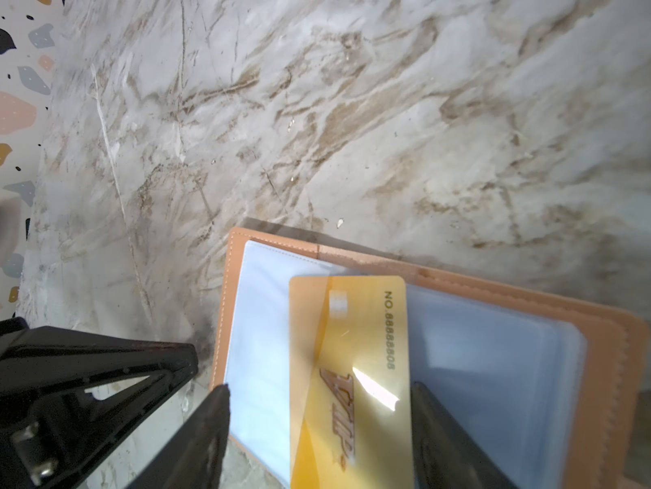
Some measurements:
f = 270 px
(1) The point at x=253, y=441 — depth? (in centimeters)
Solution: 13.2 cm
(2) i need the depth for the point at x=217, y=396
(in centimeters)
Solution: 8.6 cm
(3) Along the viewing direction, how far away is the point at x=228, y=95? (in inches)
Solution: 6.8 in
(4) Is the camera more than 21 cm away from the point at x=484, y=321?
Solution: no
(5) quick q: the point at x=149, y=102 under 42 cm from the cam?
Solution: yes
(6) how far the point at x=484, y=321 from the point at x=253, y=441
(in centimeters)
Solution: 11.7 cm
